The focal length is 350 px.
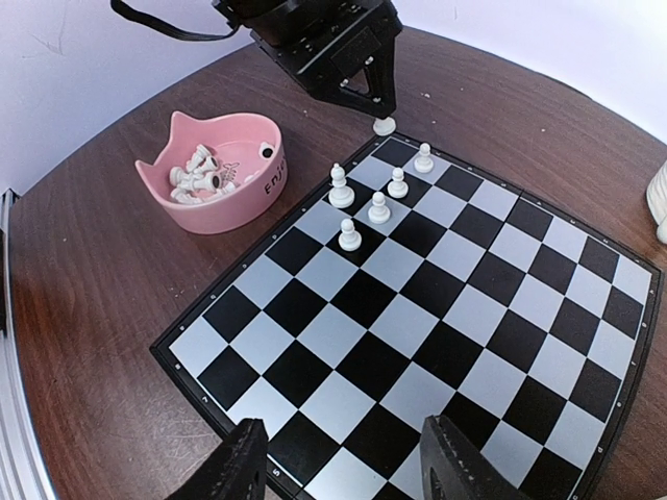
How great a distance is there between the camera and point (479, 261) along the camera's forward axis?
0.748 feet

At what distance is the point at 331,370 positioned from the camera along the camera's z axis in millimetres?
199

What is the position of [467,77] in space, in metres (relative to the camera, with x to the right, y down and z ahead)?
(0.165, -0.218, 0.399)

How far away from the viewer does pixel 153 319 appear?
251 mm

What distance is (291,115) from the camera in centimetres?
38.4

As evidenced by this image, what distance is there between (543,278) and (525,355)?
0.058 m

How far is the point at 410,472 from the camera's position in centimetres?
16.0

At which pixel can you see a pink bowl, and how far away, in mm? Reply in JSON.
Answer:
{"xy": [225, 207], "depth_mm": 272}

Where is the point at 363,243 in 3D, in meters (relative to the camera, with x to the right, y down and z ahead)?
(0.017, -0.003, 0.249)

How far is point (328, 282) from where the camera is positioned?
234 millimetres

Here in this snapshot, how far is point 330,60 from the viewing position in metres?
0.160

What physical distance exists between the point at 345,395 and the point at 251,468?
118 millimetres

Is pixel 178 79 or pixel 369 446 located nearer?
pixel 369 446

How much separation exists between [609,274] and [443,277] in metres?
0.131

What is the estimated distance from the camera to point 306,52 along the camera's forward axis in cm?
16.1

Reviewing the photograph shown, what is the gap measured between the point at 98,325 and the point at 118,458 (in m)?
0.118

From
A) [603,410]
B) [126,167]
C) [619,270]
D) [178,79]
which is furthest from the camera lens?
[178,79]

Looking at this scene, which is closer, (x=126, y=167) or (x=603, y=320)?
(x=603, y=320)
